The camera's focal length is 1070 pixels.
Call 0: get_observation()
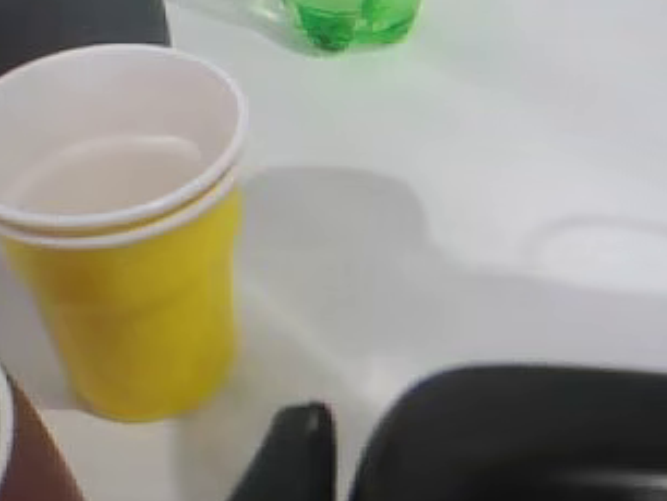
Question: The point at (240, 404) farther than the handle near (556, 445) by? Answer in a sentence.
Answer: The range offset of the point at (240, 404) beyond the handle near (556, 445) is 8.6 in.

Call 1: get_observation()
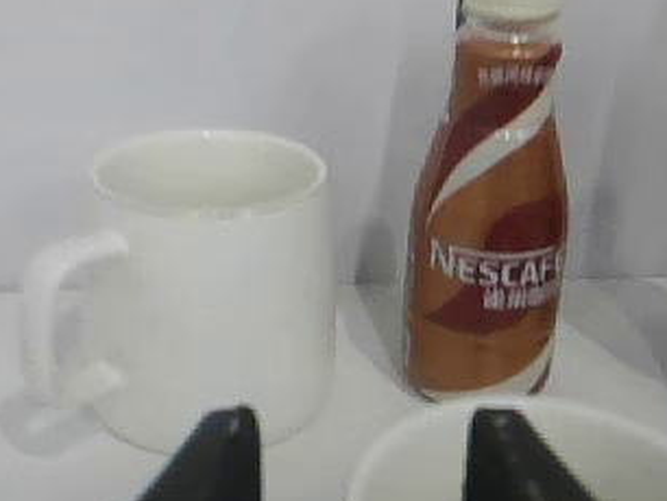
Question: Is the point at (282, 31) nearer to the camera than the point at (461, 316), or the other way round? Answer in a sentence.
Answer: When the point at (461, 316) and the point at (282, 31) are compared by distance to the camera, the closer is the point at (461, 316).

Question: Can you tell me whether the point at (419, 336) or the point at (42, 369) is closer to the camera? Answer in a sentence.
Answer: Out of the point at (419, 336) and the point at (42, 369), closest to the camera is the point at (42, 369).

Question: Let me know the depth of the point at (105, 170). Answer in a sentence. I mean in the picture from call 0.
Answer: The camera is separated from the point at (105, 170) by 10.9 in.

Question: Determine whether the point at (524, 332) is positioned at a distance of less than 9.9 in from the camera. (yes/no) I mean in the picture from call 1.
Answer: no

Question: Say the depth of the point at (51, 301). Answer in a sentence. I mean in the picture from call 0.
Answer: In camera coordinates, the point at (51, 301) has a depth of 10.2 in.

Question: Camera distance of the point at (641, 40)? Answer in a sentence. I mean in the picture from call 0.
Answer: Along the camera's viewing axis, the point at (641, 40) is 16.9 in out.

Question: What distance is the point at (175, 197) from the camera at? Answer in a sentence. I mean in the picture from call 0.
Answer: The camera's distance to the point at (175, 197) comes out to 9.4 in.

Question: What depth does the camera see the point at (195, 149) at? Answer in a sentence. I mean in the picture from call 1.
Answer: The estimated depth of the point at (195, 149) from the camera is 15.7 in.

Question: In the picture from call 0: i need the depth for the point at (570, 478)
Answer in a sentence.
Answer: The camera depth at the point at (570, 478) is 3.1 in.

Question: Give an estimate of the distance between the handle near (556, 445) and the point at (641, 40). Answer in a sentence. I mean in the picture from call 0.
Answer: The point at (641, 40) lies at a distance from the handle near (556, 445) of about 14.9 in.

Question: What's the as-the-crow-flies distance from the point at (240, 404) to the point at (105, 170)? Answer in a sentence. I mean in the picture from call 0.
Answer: A straight line from the point at (240, 404) to the point at (105, 170) would be 2.9 in long.

